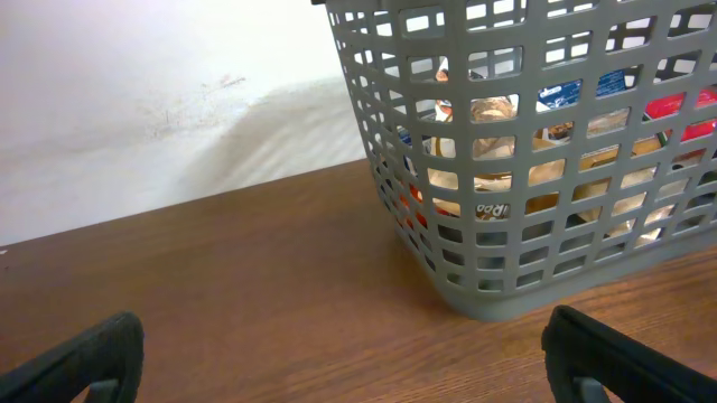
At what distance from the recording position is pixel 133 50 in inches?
19.30

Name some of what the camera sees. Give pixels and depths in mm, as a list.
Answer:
- white wall (134, 90): 513 mm

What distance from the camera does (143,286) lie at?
426mm

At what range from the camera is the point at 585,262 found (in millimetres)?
277

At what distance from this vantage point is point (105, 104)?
513 millimetres

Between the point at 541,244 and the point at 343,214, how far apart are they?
0.29 metres

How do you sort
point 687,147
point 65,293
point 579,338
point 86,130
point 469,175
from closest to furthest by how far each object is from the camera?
point 579,338 → point 469,175 → point 687,147 → point 65,293 → point 86,130

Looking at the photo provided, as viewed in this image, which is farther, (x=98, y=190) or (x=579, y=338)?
(x=98, y=190)

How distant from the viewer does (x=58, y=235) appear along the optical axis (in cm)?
57.8

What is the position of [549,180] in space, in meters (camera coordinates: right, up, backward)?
(0.112, 0.013, -0.214)

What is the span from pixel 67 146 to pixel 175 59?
0.678 feet

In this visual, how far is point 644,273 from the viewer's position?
31.9cm

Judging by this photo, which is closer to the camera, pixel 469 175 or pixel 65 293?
pixel 469 175

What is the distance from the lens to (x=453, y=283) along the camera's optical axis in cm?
29.2

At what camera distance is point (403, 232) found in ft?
1.26

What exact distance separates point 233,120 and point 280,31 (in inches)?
5.88

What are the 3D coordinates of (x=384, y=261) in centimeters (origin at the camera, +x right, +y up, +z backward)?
(2.7, -6.3, -39.5)

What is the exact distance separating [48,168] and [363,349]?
0.55 meters
